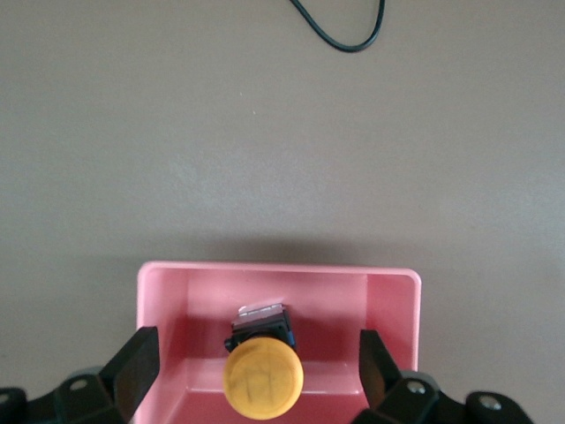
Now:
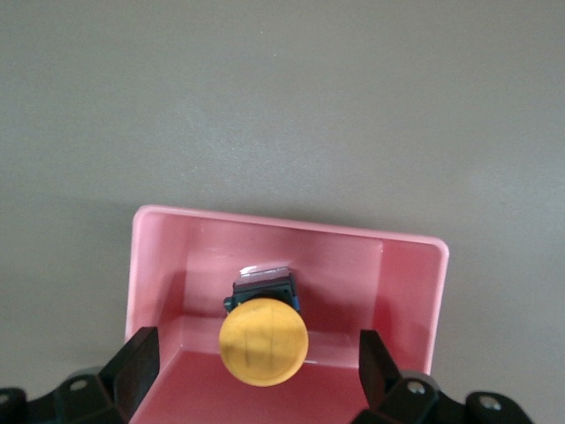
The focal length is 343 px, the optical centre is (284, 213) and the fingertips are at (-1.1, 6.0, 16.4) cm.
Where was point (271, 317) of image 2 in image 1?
[268, 355]
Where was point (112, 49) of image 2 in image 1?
[107, 119]
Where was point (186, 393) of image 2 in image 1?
out of view
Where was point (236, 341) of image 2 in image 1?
[237, 379]
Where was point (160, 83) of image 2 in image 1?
[152, 145]
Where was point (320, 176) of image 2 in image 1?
[304, 216]
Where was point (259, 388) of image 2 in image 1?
[262, 420]
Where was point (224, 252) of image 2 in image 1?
[222, 294]
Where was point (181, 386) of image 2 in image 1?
out of view
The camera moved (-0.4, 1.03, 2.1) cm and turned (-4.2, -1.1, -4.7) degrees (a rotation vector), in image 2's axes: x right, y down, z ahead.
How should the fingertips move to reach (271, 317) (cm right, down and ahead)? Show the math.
In image 1: (268, 355)
Lens distortion: small
With the camera's turn undone = (268, 355) rotated by (4.2, 1.1, 4.7) degrees = (265, 325)
Parallax in y = 325 - 317 = 8 px, too small to triangulate
Estimated depth ≈ 14.6 cm
Right of the camera = (x - centre x) · depth / focal length = (271 - 284) · 14.6 / 343 = -0.6 cm
Down from the camera = (y - centre y) · depth / focal length = (317 - 213) · 14.6 / 343 = 4.4 cm
From the fingertips = (right, down, depth) - fingertips = (-0.6, 4.4, 14.6) - (-1.1, 6.0, 16.4) = (0.5, -1.6, -1.8) cm
If I closed now, would that point be between the fingertips? maybe
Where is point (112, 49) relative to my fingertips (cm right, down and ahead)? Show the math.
In image 1: (107, 119)
Lens distortion: small
With the camera's turn undone = (107, 119) rotated by (4.2, 1.1, 4.7) degrees = (120, 78)
Parallax in y = 78 - 49 = 29 px
Pixels from centre = 78 - 213 = -135 px
Depth = (focal length · move down - pixels from centre · move ahead) / parallax = (343 · 1.03 - (-135) · 2.1) / 29 = (353.29 - (-283.5)) / 29 = 636.79 / 29 = 22.0 cm
Right of the camera ≈ -11.2 cm
Down from the camera ≈ -10.6 cm
From the fingertips = (right, down, depth) - fingertips = (-11.2, -10.6, 22.0) - (-1.1, 6.0, 16.4) = (-10.1, -16.6, 5.6) cm
If I closed now, would that point be between the fingertips? no
